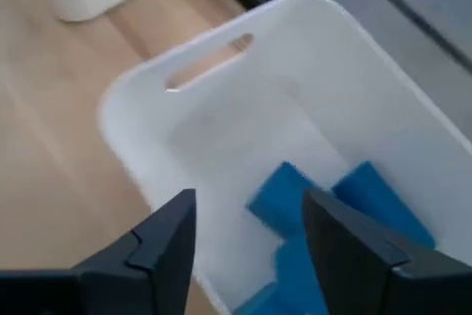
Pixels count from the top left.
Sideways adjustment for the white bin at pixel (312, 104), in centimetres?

Right: 5.4 centimetres

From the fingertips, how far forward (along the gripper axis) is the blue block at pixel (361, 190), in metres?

0.081 metres

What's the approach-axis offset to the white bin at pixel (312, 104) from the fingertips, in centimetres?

13.4 centimetres

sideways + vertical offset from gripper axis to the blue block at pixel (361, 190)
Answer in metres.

Right: 0.075 metres, down: 0.040 metres

